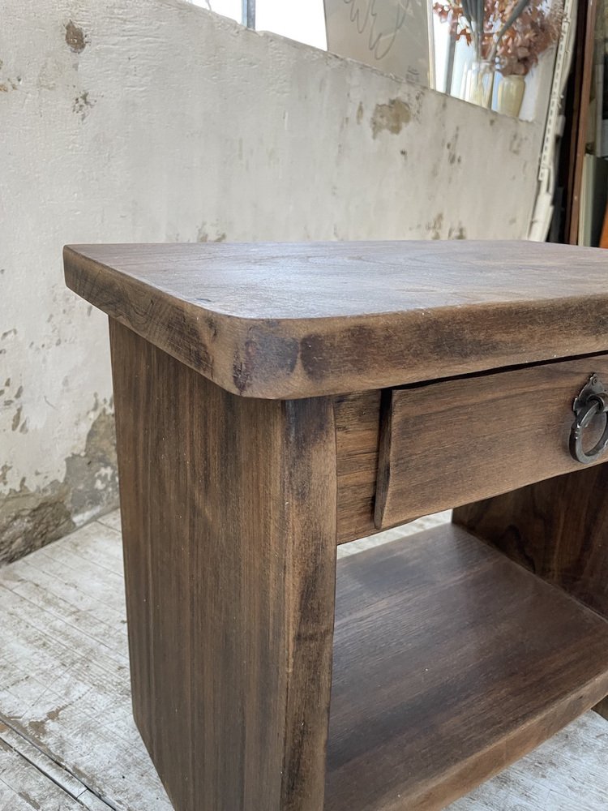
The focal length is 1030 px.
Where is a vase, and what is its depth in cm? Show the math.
Location: (479, 83)
Edges: (479, 105), (480, 61)
Size in the image = sqrt((480 - 479)^2 + (105 - 61)^2) = 44 px
Real size: about 18.0 cm
Depth = focal length * real size / size in the image = 1030 * 18.0 / 44 = 421.4 cm
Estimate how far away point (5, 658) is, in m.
2.184
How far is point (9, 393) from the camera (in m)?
2.423
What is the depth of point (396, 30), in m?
3.640
